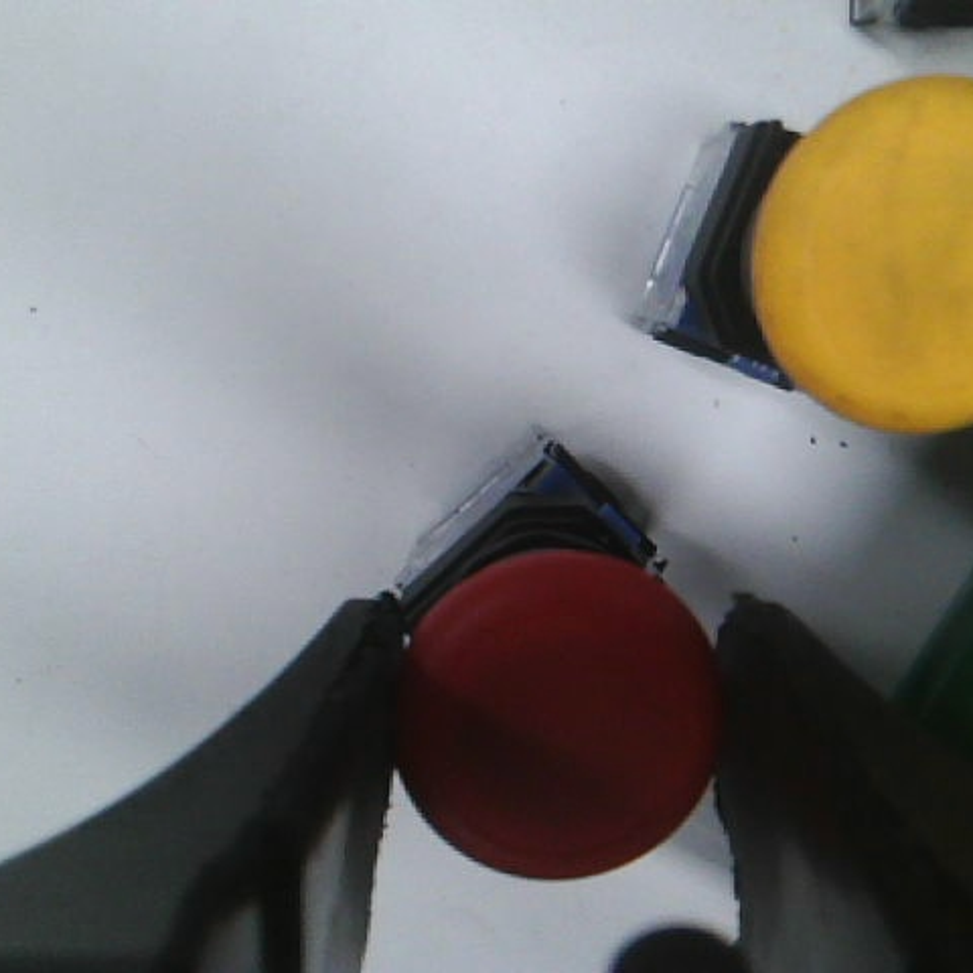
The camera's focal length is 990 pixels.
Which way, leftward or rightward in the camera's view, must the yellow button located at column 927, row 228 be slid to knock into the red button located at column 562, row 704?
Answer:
Leftward.
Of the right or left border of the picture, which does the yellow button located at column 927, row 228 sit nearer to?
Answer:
Right.
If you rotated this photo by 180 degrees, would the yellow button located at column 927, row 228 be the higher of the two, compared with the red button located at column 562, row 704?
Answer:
No.
